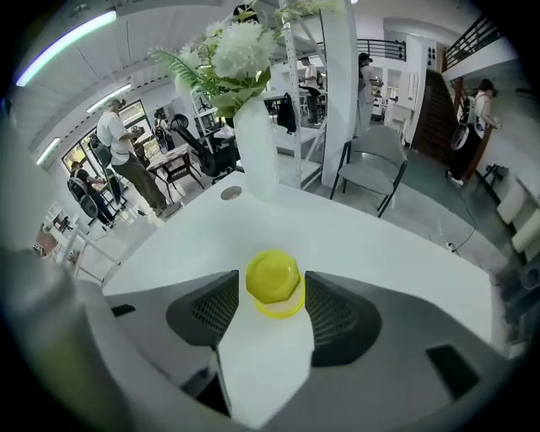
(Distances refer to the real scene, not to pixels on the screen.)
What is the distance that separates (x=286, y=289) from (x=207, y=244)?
0.181m

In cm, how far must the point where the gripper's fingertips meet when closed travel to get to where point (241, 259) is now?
9.6

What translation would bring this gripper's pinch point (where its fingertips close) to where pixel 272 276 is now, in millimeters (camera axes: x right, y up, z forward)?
(6, 0, -10)

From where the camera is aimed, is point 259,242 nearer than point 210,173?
Yes

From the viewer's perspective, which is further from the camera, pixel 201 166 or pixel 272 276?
pixel 201 166

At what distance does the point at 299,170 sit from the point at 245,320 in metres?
1.090

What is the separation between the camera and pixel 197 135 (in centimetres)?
382.1

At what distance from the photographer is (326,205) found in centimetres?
24.6

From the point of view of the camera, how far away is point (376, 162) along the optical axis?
0.908 metres

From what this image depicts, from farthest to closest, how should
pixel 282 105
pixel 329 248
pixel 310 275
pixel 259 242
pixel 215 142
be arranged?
pixel 215 142 → pixel 282 105 → pixel 259 242 → pixel 329 248 → pixel 310 275

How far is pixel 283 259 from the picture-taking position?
10.6cm

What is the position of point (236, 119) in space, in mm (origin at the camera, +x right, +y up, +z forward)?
(-56, 139, 164)

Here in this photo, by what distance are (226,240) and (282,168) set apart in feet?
4.883

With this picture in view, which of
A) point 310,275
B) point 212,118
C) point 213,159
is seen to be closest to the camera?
point 310,275

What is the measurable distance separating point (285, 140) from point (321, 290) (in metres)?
1.138

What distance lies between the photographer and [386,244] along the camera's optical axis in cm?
16.8

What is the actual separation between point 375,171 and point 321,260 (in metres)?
1.122

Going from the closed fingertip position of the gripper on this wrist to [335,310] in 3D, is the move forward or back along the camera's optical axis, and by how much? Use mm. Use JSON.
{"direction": "back", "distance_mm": 50}

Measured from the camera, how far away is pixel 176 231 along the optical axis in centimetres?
24.5

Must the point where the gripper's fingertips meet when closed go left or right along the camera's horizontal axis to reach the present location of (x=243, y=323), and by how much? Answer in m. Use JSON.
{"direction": "left", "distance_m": 0.030}

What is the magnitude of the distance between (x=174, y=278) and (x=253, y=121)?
28.3 cm

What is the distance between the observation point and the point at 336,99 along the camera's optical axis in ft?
2.581

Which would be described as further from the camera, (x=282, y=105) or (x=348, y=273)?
(x=282, y=105)

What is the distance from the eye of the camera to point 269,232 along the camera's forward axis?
219mm

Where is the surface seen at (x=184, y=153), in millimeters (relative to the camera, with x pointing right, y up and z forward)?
(-1102, 721, 1309)

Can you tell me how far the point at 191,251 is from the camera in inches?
8.17

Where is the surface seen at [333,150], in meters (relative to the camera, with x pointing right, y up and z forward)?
(0.600, 0.604, 1.129)
